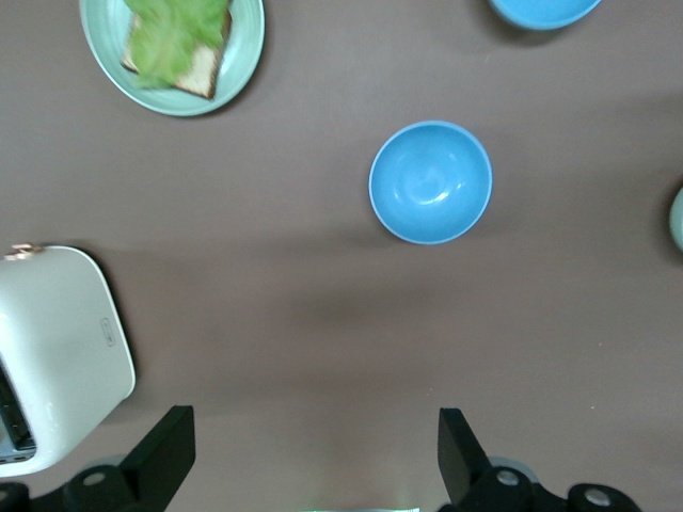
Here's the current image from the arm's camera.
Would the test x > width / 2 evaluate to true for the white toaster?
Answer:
no
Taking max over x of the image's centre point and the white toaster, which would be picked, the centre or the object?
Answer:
the centre
